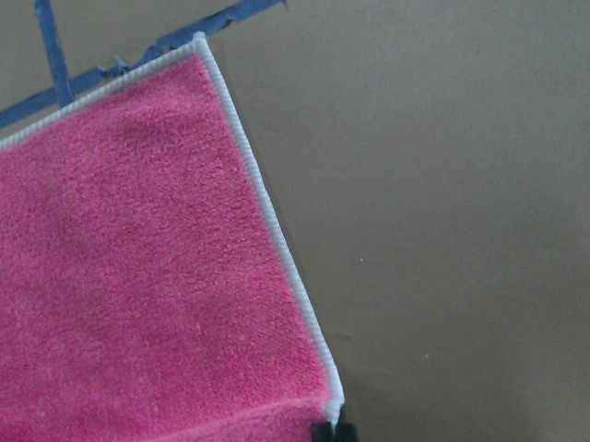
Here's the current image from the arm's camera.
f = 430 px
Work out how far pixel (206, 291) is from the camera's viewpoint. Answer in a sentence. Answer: In camera coordinates, pixel (206, 291) has a depth of 8.2 in.
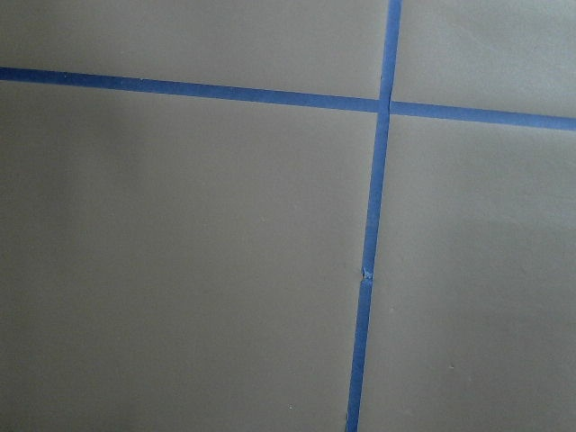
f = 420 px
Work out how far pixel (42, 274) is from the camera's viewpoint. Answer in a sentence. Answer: In camera coordinates, pixel (42, 274) has a depth of 13.2 in.
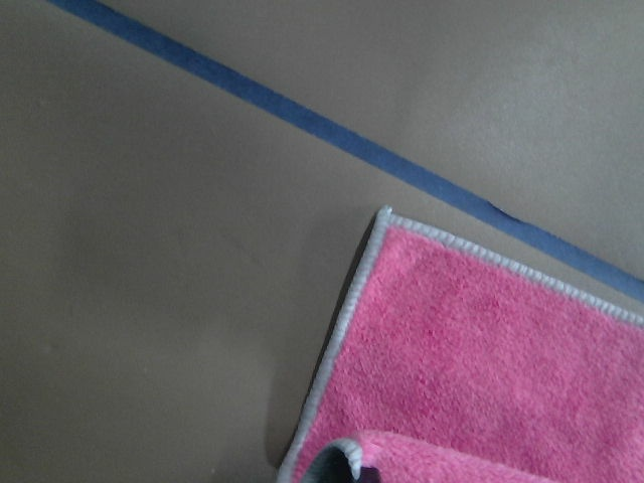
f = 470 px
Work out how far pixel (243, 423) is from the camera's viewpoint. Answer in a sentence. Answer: In camera coordinates, pixel (243, 423) has a depth of 8.1 in.
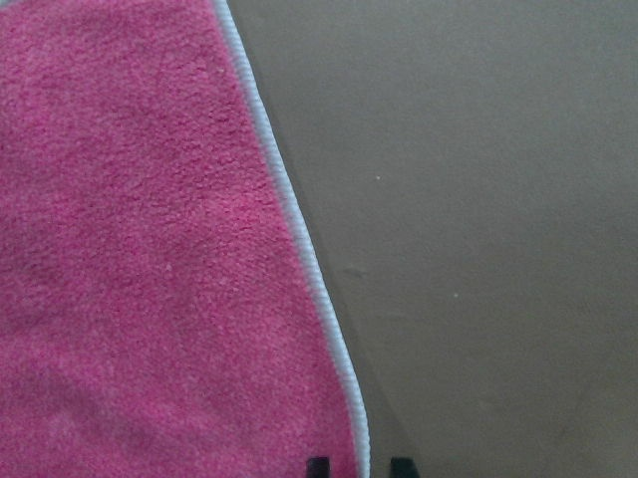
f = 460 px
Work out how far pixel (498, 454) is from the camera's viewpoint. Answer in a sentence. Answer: In camera coordinates, pixel (498, 454) has a depth of 6.2 in.
